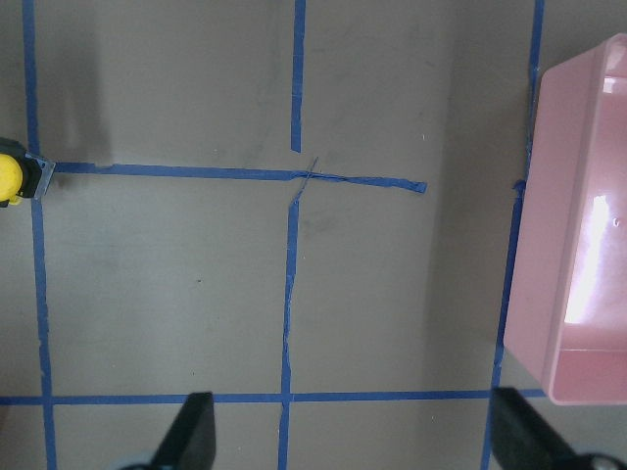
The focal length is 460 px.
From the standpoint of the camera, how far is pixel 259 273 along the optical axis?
0.465 m

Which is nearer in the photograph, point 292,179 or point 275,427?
point 292,179

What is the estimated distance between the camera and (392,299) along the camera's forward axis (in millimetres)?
485

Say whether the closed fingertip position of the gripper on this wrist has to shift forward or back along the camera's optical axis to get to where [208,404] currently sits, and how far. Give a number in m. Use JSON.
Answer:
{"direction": "back", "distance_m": 0.022}

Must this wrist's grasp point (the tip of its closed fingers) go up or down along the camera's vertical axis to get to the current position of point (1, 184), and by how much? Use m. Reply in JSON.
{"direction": "up", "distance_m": 0.098}

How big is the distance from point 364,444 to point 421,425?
68 mm

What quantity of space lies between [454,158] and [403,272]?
0.129m

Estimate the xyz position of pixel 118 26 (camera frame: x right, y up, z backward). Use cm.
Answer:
(-17.8, 19.0, -41.0)

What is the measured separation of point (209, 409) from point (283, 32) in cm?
37.7

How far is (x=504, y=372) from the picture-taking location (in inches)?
20.23

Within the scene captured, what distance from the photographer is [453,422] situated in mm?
518

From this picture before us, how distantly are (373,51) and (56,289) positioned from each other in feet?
1.269

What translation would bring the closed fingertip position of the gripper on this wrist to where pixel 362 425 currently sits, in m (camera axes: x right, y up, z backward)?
(0.042, -0.153, -0.347)

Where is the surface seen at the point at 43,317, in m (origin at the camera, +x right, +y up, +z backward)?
(-0.269, -0.081, -0.450)

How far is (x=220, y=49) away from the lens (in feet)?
1.387

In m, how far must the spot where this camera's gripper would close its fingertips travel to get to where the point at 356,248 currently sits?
0.315

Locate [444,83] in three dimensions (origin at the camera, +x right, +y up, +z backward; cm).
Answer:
(12.8, 15.1, -45.0)

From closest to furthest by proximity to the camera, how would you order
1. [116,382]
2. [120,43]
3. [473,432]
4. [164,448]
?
[164,448], [120,43], [116,382], [473,432]

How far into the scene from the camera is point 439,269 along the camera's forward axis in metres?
0.484

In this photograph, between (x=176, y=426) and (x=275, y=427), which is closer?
(x=176, y=426)

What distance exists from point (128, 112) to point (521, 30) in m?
0.389

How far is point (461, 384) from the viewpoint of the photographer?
511mm

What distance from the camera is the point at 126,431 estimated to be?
48.0 centimetres

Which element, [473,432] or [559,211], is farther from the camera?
[473,432]

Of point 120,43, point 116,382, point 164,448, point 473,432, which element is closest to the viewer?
point 164,448

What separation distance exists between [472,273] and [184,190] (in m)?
0.312

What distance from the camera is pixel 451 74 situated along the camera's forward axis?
44.9 centimetres
